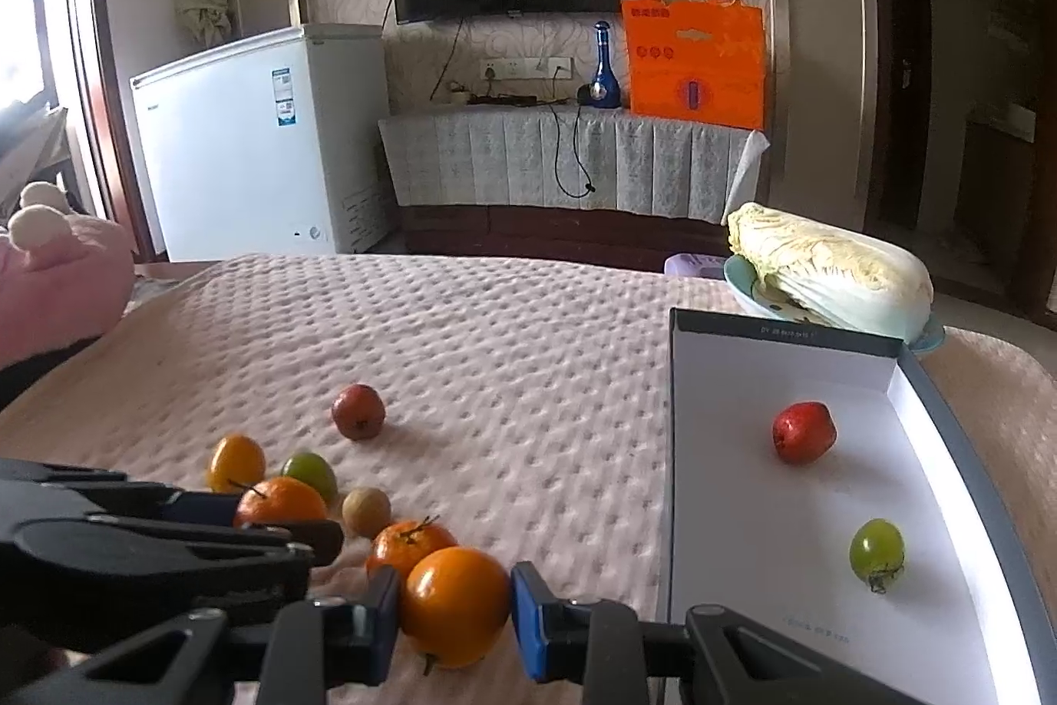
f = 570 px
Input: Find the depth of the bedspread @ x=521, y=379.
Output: roughly 14.6 inches
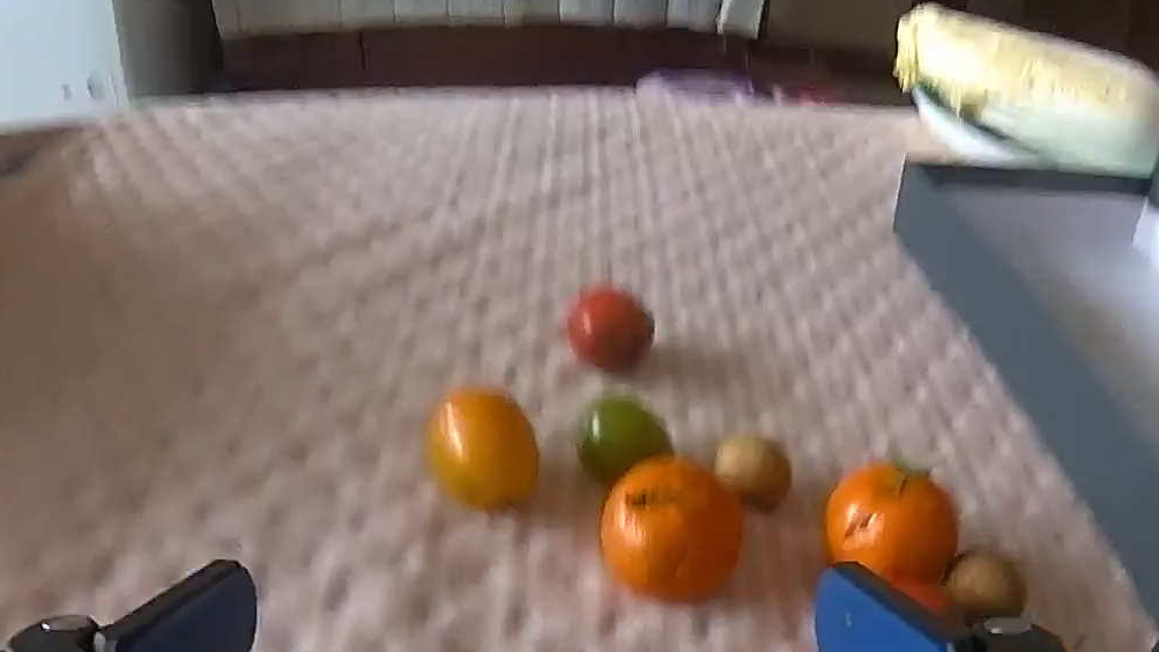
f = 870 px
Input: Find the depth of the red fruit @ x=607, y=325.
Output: roughly 12.1 inches
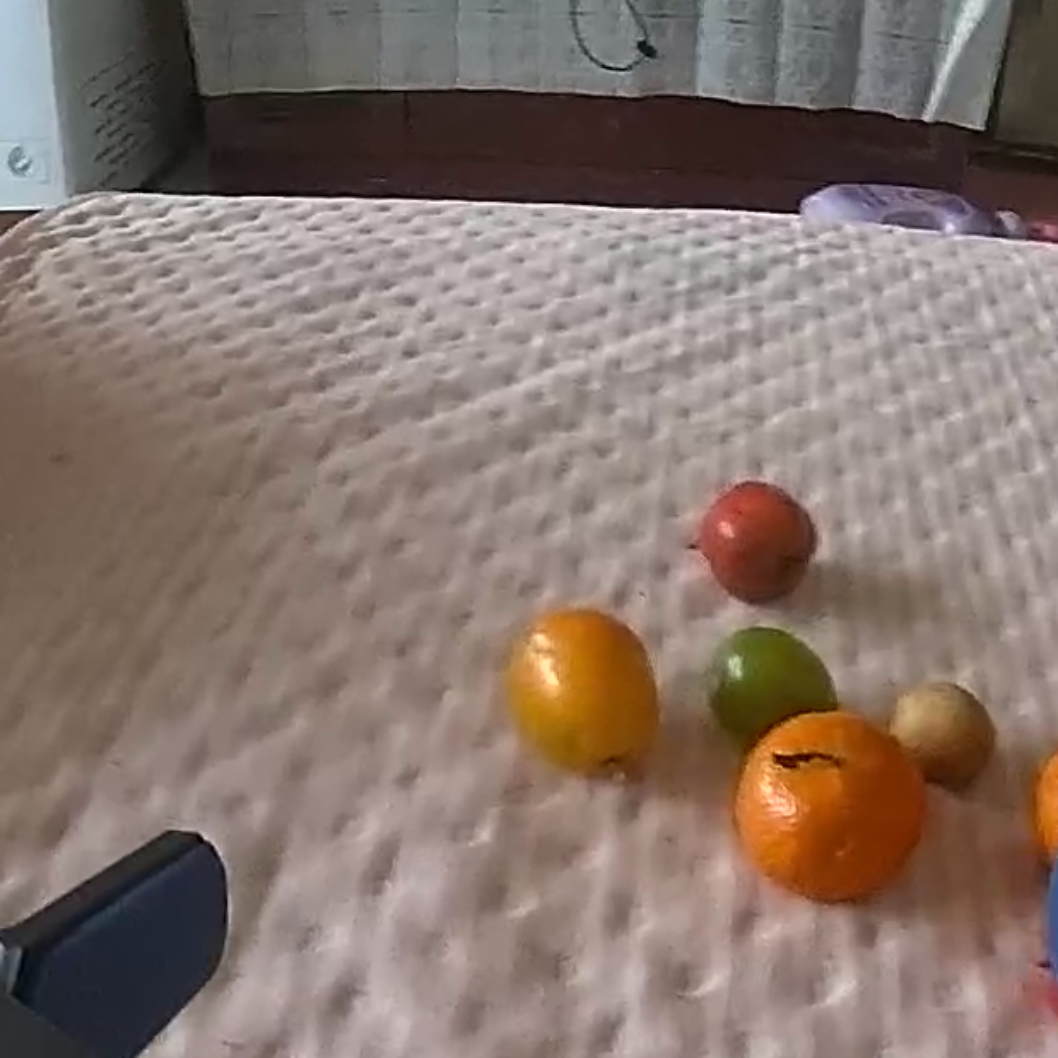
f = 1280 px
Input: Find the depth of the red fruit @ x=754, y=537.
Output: roughly 13.2 inches
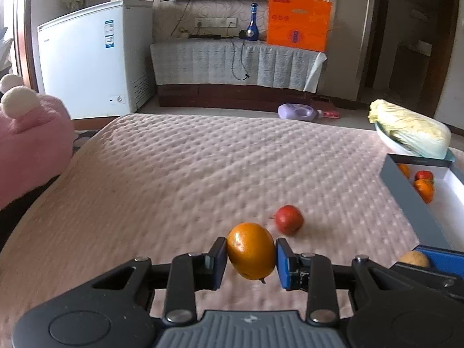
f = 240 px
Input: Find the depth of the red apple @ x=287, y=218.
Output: roughly 9.7 inches
